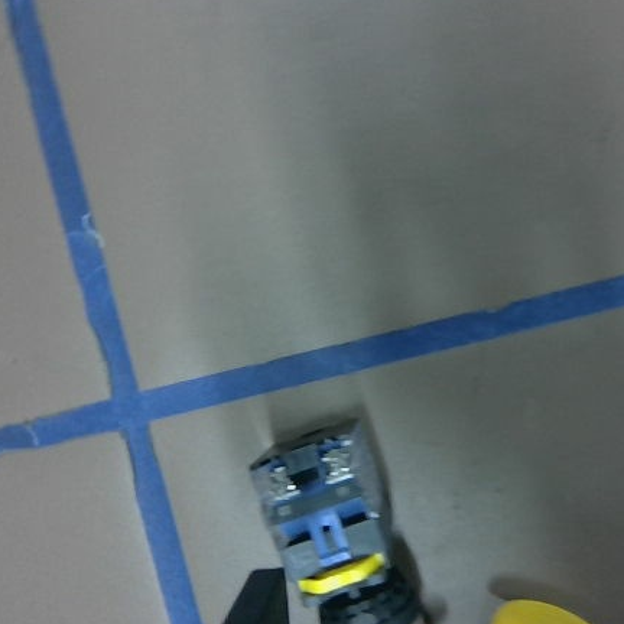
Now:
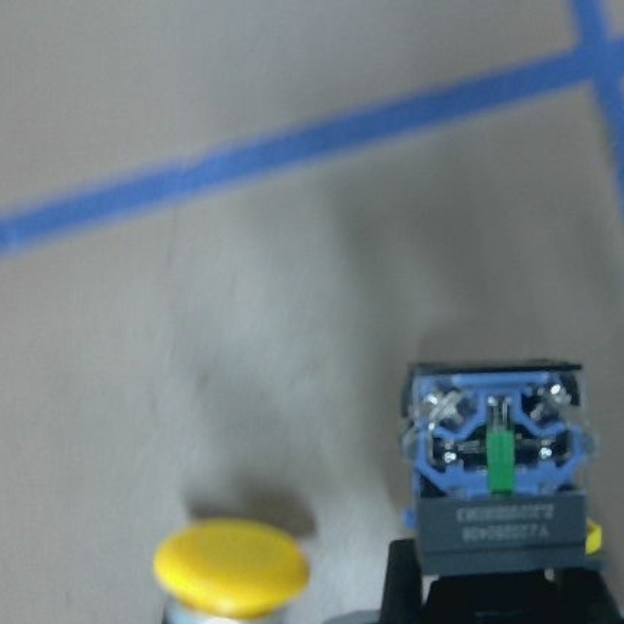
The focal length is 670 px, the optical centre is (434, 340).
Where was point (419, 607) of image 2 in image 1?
on the gripper
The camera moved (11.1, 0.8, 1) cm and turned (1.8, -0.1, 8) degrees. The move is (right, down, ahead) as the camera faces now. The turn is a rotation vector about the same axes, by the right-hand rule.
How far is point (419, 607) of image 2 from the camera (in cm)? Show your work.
Match in image 1: it moves with the camera, so can't triangulate
Depth by eye ≈ 12.8 cm
